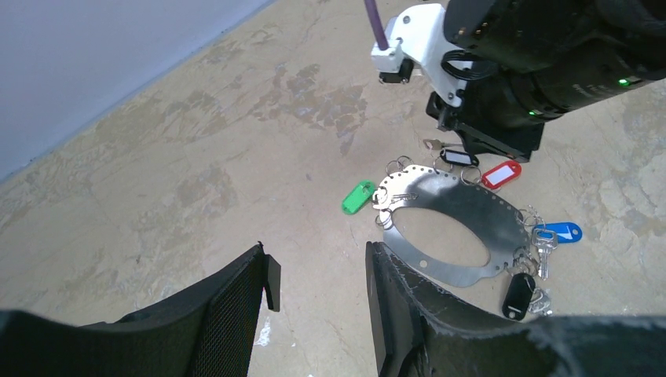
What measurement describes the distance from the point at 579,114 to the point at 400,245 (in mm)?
277

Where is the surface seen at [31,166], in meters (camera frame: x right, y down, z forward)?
(-0.490, -0.041, 0.532)

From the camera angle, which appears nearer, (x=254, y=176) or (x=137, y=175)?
(x=254, y=176)

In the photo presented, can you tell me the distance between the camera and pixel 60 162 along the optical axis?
0.52 m

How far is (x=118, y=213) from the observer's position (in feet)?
1.52

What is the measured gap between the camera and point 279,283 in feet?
1.24

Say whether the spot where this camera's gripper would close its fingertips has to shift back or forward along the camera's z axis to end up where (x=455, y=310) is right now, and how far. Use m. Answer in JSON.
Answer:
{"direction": "back", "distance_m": 0.072}

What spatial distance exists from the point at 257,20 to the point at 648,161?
599 mm

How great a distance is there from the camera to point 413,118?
1.468 ft

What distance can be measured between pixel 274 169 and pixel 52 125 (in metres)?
0.40

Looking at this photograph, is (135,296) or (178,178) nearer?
(135,296)

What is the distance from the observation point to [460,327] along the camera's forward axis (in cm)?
6.3

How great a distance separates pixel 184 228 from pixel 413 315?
0.42 m

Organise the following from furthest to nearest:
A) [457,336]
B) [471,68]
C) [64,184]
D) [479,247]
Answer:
[64,184] > [479,247] > [471,68] > [457,336]

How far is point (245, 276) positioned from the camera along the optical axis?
0.336 ft

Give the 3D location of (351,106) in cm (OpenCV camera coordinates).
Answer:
(1.8, -11.9, 47.3)

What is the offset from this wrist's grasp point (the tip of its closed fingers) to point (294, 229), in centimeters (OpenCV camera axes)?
(-4.5, 2.2, 26.0)

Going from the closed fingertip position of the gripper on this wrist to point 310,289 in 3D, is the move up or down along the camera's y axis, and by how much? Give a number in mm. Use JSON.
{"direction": "down", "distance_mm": 84}

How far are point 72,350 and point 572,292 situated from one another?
40.1 cm

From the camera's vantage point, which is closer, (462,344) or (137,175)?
(462,344)

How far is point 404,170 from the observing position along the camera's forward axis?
417 millimetres

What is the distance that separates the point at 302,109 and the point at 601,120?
37.8 centimetres

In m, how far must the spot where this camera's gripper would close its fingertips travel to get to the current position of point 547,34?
0.16

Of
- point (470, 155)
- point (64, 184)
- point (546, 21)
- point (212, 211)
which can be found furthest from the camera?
point (64, 184)

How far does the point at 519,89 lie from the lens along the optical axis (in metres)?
0.23

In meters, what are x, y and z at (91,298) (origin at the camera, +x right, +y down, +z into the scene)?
(-0.307, 0.132, 0.415)

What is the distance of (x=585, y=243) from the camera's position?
34.7 centimetres
